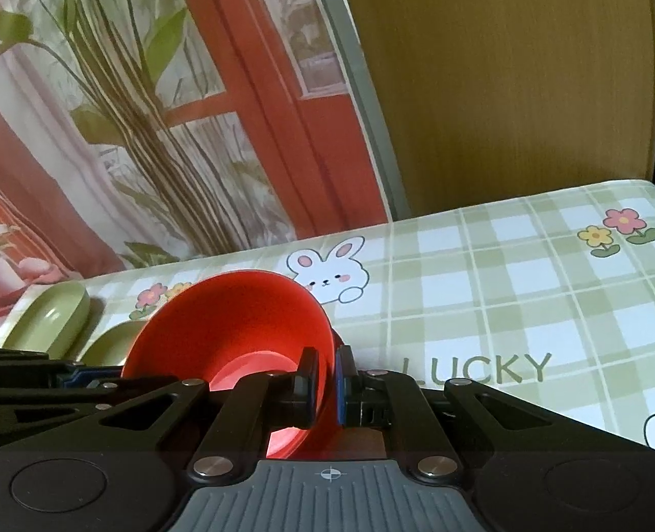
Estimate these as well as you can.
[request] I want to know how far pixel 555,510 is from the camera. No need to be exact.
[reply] 0.04m
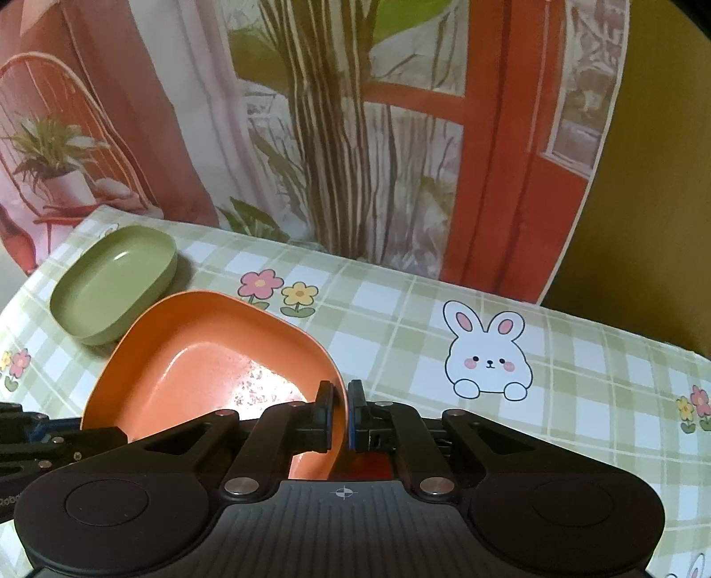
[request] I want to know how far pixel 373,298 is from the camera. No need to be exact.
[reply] 0.28m
